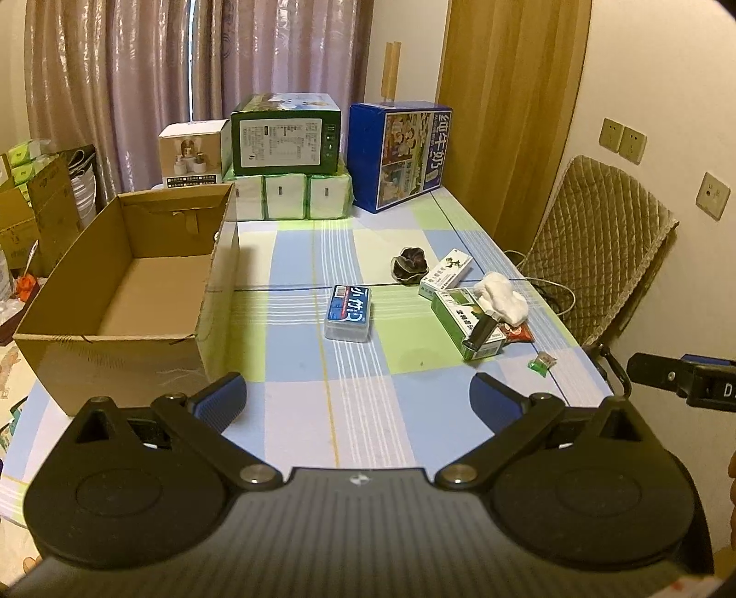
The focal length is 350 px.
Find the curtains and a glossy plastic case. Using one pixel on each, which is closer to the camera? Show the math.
Curtains: at (138, 92), depth ≈ 117.9 cm
Glossy plastic case: at (348, 313), depth ≈ 43.6 cm
Depths: 43.6 < 117.9
Answer: glossy plastic case
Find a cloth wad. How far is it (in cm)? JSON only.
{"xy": [502, 297], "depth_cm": 46.8}
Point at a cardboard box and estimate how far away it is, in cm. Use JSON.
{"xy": [115, 304], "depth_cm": 43.4}
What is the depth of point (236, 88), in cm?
130.9
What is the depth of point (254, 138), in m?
0.56
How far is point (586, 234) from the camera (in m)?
0.84
